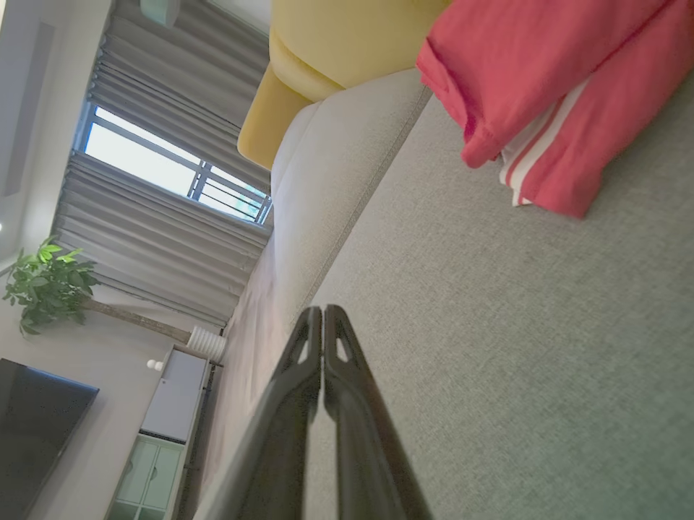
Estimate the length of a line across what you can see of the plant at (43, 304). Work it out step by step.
Physical size ≈ 77.1 cm
Opposite edges: (32, 334), (64, 250)
Apparent size = √((64 − 32)² + (334 − 250)²) = 90 px
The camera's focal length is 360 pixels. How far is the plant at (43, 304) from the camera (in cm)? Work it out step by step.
Depth = focal length × physical size / apparent size = 360 × 77.1 / 90 = 308.4 cm
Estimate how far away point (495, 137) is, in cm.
17.0
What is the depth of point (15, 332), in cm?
284.5
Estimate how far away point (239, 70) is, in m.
3.15
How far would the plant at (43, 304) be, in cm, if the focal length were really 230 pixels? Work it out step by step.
Depth = focal length × physical size / apparent size = 230 × 77.1 / 90 = 197.0 cm
